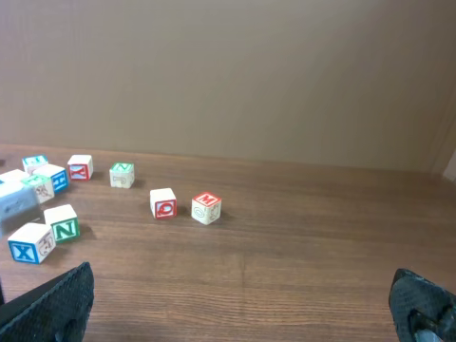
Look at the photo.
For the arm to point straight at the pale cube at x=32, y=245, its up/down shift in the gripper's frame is 13.2 cm down.
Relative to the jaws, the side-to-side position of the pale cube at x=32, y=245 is 21.9 cm left.
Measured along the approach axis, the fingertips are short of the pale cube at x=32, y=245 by 18.3 cm.
